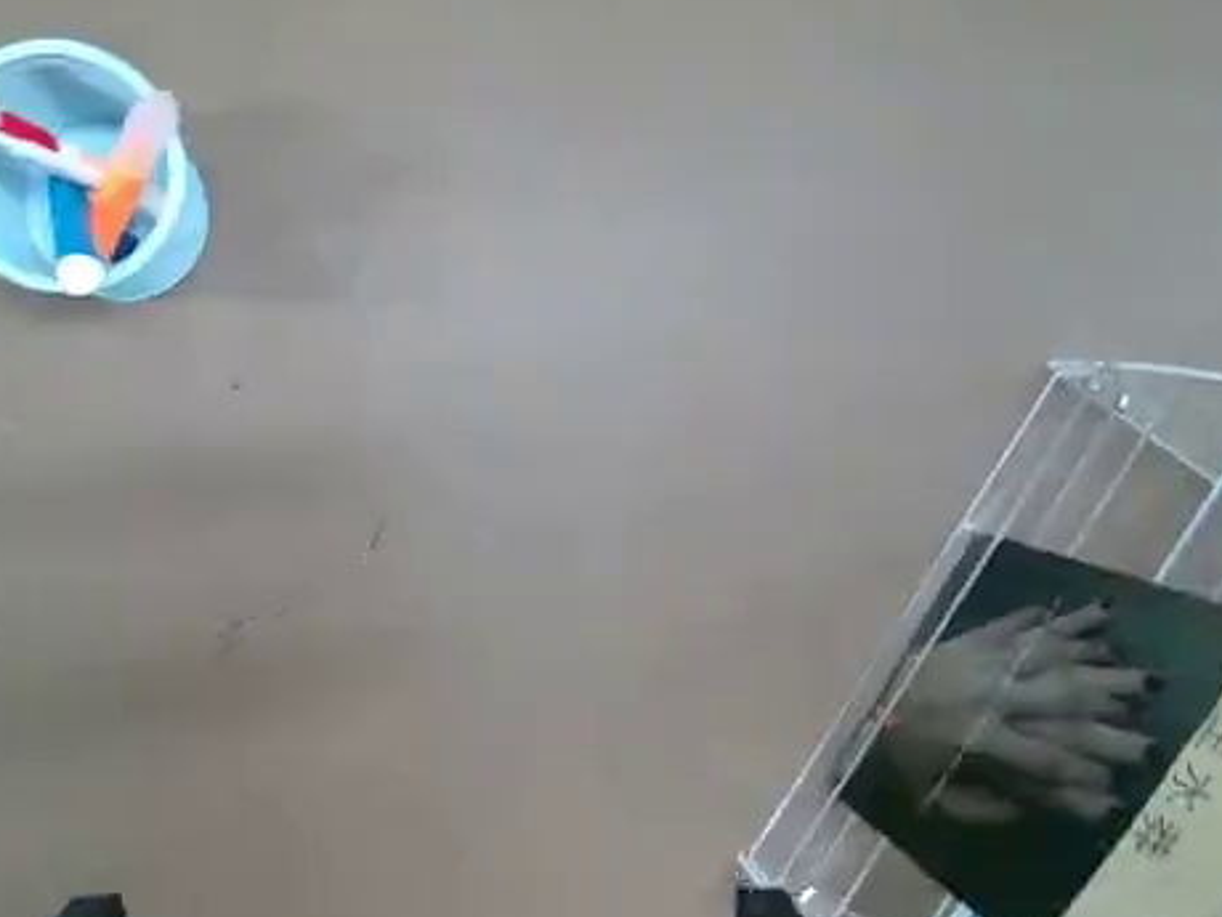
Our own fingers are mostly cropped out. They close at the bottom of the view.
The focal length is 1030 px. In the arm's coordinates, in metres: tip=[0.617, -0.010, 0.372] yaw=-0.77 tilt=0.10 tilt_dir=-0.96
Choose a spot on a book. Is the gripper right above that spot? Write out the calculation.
Book: pixel (1024, 703)
Going straight down, the gripper lands at: (409, 549)
Offset right in the image ≈ 0.281 m
Offset up in the image ≈ -0.069 m
Image right, in the arm's axes = (cos(yaw), sin(yaw)) = (cos(-0.77), sin(-0.77)) = (0.718, -0.696)
Image up, in the arm's axes = (-sin(yaw), cos(yaw)) = (0.696, 0.718)
Move = offset right · image right + offset up · image up = 0.281 · (0.718, -0.696) + (-0.069) · (0.696, 0.718) = (0.154, -0.245) m
New position = tip + move = (0.617, -0.010) + (0.154, -0.245) = (0.771, -0.255) m
Distance to move = √(0.154² + (-0.245)²) = 0.289 m
Lined up (within 0.02 m)? 0.289 ≥ 0.02, so no
